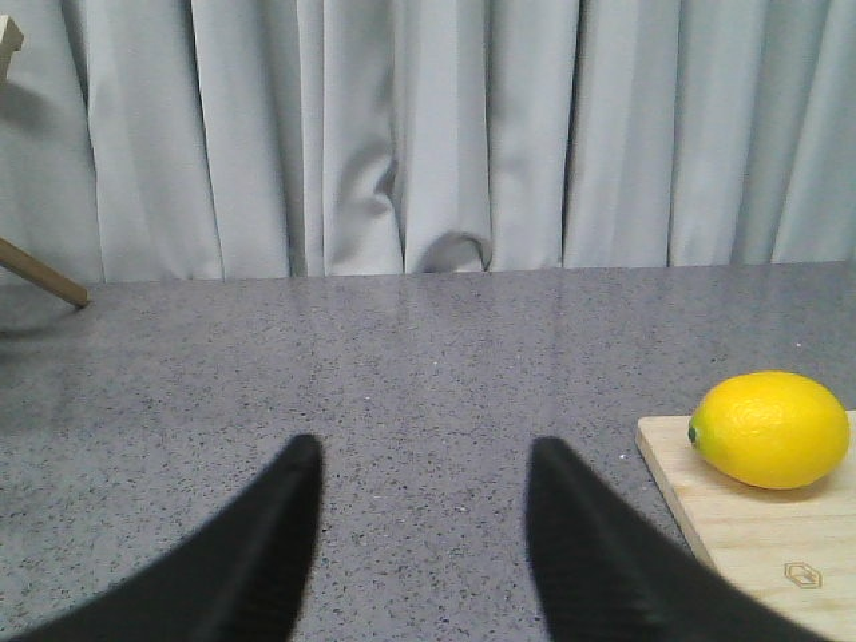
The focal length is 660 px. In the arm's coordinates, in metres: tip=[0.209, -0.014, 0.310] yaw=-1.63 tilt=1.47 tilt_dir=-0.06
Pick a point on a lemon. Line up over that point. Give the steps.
Lemon: at (775, 428)
Spot straight below the gripper: below the picture
Error right in the picture ~ 0.192 m
Error up in the picture ~ 0.201 m
Picture right, in the arm's axes = (cos(yaw), sin(yaw)) = (cos(-1.63), sin(-1.63)) = (-0.059, -0.998)
Picture up, in the arm's axes = (-sin(yaw), cos(yaw)) = (0.998, -0.059)
Move = error right * picture right + error up * picture up = 0.192 * (-0.059, -0.998) + 0.201 * (0.998, -0.059) = (0.189, -0.203) m
Target = tip + move = (0.209, -0.014) + (0.189, -0.203) = (0.398, -0.217) m
Length of the move = sqrt(0.189**2 + (-0.203)**2) = 0.277 m
Lined up before the move (within 0.02 m)? 0.277 >= 0.02, so no
